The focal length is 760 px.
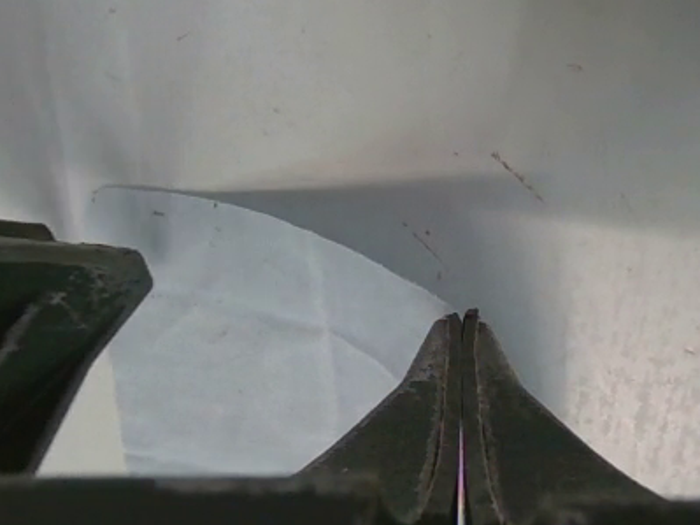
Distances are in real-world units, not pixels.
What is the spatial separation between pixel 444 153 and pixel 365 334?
5.3 centimetres

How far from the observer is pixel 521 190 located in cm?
16.7

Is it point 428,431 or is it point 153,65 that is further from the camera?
point 153,65

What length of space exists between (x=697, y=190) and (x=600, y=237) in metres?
0.023

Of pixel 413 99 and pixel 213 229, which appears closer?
pixel 413 99

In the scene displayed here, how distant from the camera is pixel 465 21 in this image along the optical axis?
16.0cm

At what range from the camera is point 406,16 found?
0.165 m

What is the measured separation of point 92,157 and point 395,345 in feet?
0.312

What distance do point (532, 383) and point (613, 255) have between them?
0.040 m

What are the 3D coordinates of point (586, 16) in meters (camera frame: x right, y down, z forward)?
(0.049, -0.050, 0.149)

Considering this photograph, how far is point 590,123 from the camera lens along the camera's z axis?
0.512 feet

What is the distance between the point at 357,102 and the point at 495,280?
2.07 inches

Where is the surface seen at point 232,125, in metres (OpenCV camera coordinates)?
(-0.028, -0.034, 0.192)

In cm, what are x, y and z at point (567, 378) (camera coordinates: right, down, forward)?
(5.3, 2.8, 17.9)

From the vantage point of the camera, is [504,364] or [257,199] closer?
[504,364]

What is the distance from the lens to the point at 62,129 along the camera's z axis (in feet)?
0.701

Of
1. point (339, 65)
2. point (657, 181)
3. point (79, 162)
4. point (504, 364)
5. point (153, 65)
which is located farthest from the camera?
point (79, 162)

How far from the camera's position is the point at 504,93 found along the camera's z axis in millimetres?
162

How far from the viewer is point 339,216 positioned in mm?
189

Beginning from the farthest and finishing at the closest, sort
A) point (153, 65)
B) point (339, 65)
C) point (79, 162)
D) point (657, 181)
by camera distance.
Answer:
point (79, 162) → point (153, 65) → point (339, 65) → point (657, 181)

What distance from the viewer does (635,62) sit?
14.8 cm

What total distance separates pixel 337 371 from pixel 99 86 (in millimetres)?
95

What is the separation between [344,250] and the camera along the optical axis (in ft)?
0.628
